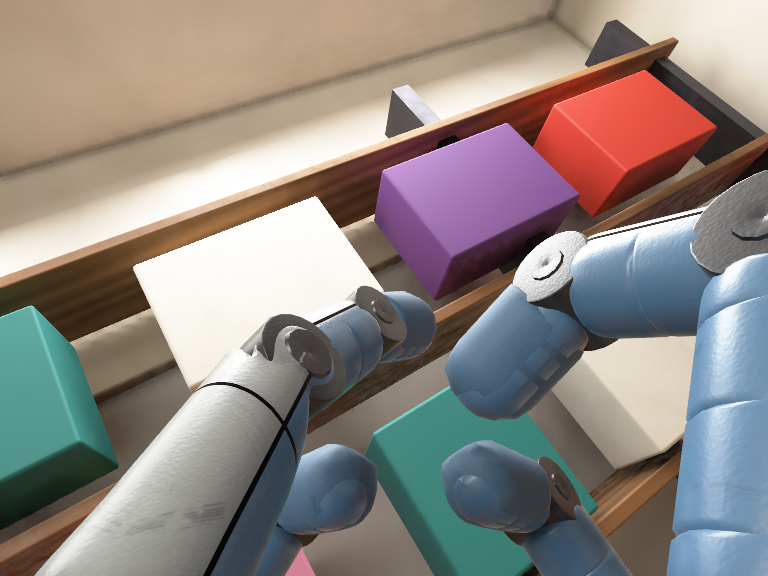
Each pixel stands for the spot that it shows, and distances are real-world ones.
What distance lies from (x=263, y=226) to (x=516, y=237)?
61.1cm

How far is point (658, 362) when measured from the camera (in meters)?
1.036

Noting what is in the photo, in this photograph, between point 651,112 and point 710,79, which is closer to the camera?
point 651,112

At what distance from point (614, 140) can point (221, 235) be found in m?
1.089

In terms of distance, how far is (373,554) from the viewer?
1.131 m

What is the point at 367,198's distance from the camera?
146.5 centimetres

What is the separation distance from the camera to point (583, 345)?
8.8cm

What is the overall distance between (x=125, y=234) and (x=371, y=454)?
2.329 ft

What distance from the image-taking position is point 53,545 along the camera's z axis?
81.3cm

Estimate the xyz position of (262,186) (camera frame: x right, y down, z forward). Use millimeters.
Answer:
(-296, -247, 1201)

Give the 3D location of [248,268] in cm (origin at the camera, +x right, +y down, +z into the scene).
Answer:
(-28.0, -4.0, 101.8)

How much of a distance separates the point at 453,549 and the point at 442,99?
1.703 m

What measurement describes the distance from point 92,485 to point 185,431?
4.343ft

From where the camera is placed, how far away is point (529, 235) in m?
1.271

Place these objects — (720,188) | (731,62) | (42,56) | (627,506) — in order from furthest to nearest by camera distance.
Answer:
(731,62), (720,188), (42,56), (627,506)

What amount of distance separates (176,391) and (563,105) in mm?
1333

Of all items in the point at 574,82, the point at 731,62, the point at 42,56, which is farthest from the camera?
the point at 731,62

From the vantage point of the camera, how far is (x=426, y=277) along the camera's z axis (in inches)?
49.05

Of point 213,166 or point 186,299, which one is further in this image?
point 213,166

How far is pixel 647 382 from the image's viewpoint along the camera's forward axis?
1008 millimetres

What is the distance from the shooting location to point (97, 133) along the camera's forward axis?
160.8 centimetres

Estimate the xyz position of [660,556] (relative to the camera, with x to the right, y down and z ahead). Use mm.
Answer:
(676, 657, 1206)

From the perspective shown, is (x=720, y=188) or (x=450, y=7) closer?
(x=720, y=188)
